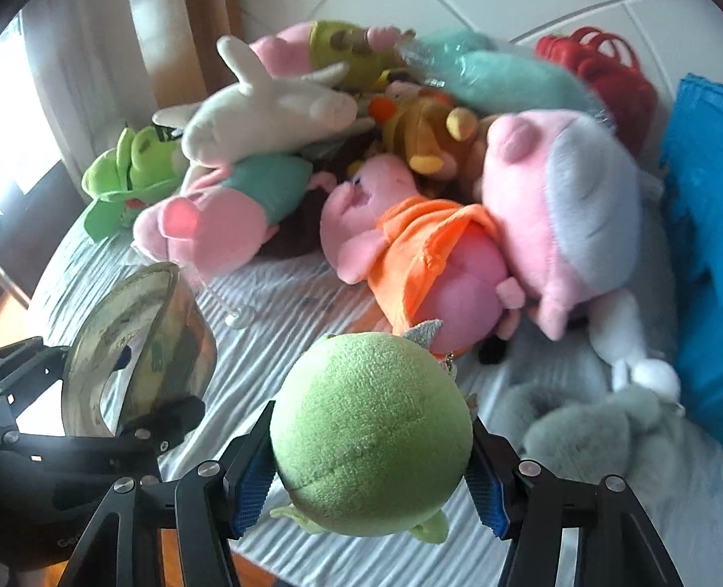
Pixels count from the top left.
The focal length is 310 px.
**Question:** In terms of depth, which comes first from the camera: the spot at (x=197, y=84) or the spot at (x=346, y=254)?
**Answer:** The spot at (x=346, y=254)

**Question:** Find out if the spot at (x=599, y=287) is farther than 0.1 meters from the camera
**Answer:** Yes

**Question:** distance camera the spot at (x=453, y=464)
In m, please.
**Answer:** 0.081 meters

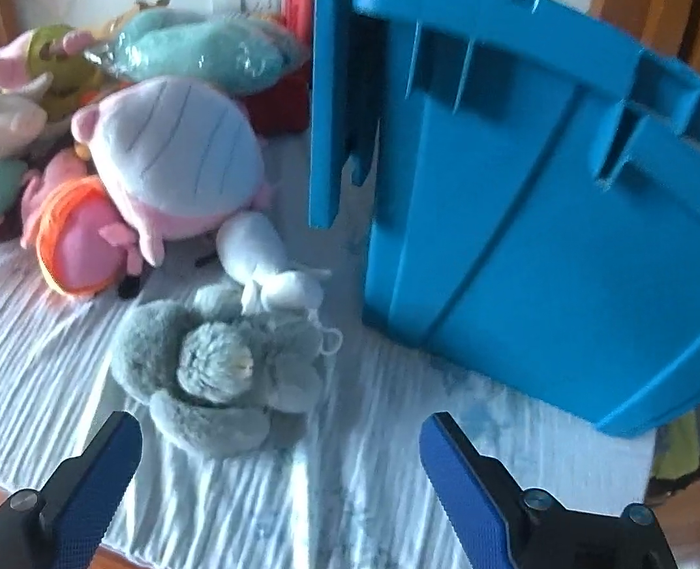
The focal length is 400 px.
**Question:** In terms of depth, which comes first from the camera: the spot at (x=71, y=101) or the spot at (x=61, y=562)?
**Answer:** The spot at (x=61, y=562)

**Question:** Find out if the spot at (x=351, y=524) is farther than 0.3 meters from the camera
**Answer:** No

**Question:** distance camera the spot at (x=226, y=34)
In m, please.
**Answer:** 0.378 meters

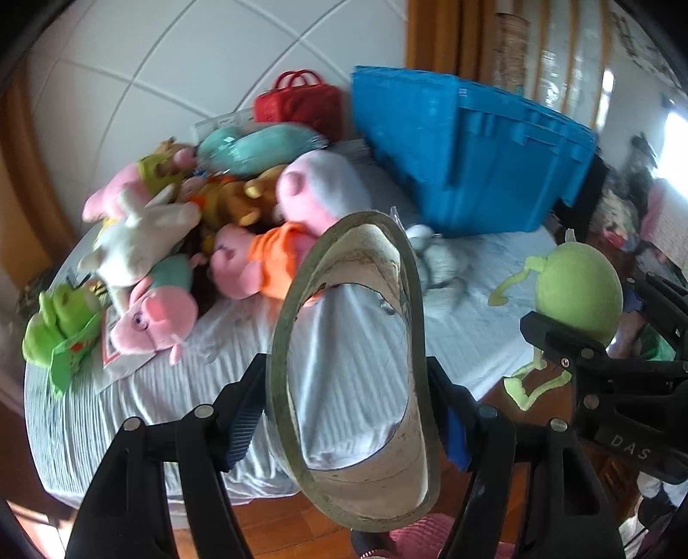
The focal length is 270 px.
**Question:** In terms of depth, which comes first from the camera: the spot at (x=557, y=289) or the spot at (x=295, y=240)?
**Answer:** The spot at (x=557, y=289)

**Question:** Find out if the spot at (x=380, y=165) is farther than 1 meter from the camera
**Answer:** No

**Question:** distance camera the spot at (x=435, y=342)
In m, please.
**Answer:** 0.344 meters

